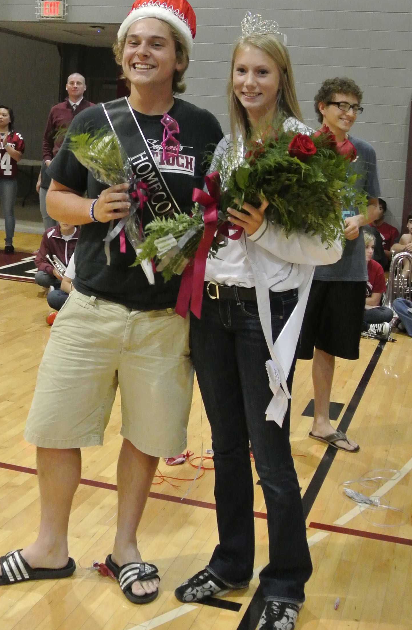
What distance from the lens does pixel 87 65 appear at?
14.4 metres

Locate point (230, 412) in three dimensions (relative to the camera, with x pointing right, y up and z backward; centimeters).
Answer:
(7, -28, -227)

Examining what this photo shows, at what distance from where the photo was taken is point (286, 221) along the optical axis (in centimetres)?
201

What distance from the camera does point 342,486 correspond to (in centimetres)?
336

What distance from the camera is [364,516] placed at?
10.1 ft

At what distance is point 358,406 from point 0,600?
2639 millimetres

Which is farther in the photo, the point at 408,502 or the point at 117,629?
the point at 408,502

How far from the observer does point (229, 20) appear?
881cm

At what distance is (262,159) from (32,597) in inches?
57.2

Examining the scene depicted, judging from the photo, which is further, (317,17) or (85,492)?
(317,17)

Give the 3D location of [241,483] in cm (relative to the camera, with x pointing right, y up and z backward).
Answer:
(11, -50, -234)

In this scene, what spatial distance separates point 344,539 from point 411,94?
259 inches

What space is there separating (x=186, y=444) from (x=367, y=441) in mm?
1796

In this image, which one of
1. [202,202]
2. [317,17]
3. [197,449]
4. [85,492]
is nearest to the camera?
[202,202]

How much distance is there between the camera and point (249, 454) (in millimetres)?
2375

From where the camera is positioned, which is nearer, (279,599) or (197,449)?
(279,599)

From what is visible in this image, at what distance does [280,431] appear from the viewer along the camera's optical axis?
2200 millimetres

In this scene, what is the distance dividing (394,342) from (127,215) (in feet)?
14.4

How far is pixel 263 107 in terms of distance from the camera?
2.17m

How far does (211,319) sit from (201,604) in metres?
0.88

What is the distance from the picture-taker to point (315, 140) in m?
2.05

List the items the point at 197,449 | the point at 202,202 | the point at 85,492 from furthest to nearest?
the point at 197,449, the point at 85,492, the point at 202,202

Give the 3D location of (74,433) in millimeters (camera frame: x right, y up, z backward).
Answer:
(-388, -350, -2299)
